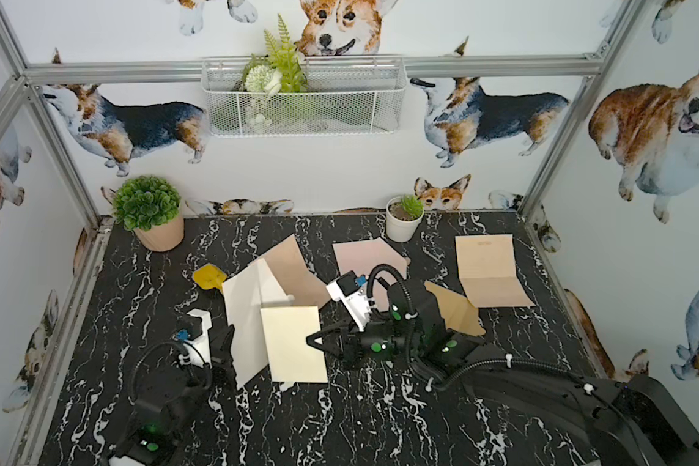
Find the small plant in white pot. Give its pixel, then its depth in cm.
(404, 213), 113.1 cm
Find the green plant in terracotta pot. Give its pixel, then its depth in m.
(148, 207), 1.036 m
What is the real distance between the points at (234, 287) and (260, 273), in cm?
9.5
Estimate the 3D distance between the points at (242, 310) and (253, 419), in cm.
23.6
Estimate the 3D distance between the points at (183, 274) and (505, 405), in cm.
74.9
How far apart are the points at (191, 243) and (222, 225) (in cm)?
10.0
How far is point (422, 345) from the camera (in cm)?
66.0
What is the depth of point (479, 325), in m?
1.025
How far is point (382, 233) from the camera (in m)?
1.203
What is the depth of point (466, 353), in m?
0.625
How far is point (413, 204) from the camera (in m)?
1.112
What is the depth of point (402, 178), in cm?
120.1
